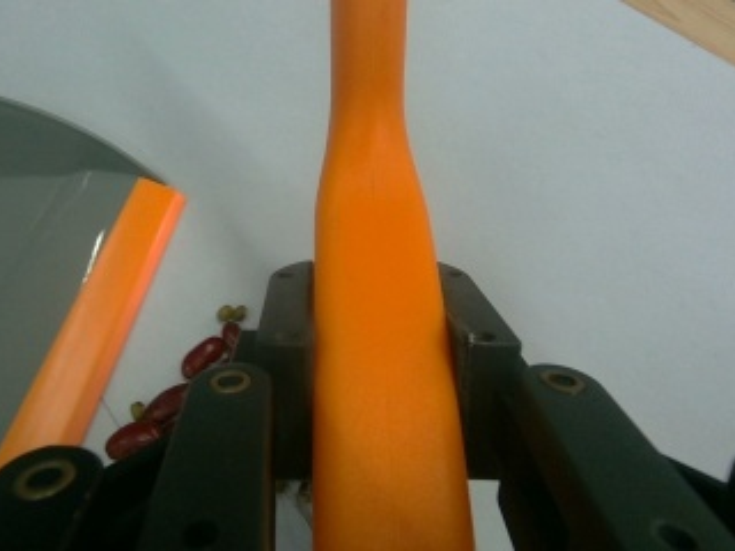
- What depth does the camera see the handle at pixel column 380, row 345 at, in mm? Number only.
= 82
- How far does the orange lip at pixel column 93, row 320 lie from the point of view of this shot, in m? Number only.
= 0.138
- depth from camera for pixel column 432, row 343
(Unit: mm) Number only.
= 84
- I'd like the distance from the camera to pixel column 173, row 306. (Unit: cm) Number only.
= 15.0
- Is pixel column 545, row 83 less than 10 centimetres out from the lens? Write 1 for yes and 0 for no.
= 0
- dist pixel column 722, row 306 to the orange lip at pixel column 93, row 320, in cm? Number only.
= 20.3
